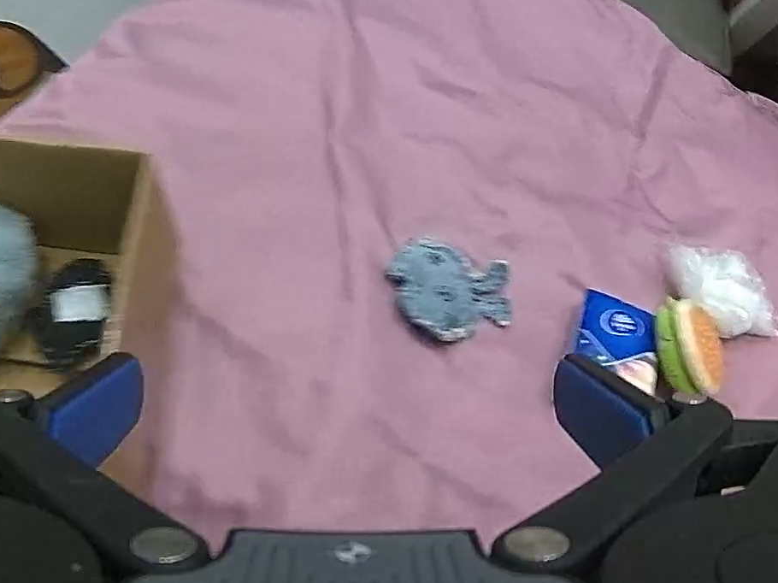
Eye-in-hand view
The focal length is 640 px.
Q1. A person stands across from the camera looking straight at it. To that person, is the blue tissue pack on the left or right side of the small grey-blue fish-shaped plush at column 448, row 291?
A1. Left

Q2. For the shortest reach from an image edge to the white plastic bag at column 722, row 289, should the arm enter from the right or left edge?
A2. Right

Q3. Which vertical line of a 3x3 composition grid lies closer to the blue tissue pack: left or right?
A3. Right

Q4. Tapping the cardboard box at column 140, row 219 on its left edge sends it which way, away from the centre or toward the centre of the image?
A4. Toward the centre

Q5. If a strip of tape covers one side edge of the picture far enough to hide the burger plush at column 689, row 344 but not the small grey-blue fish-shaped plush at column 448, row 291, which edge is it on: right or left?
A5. Right

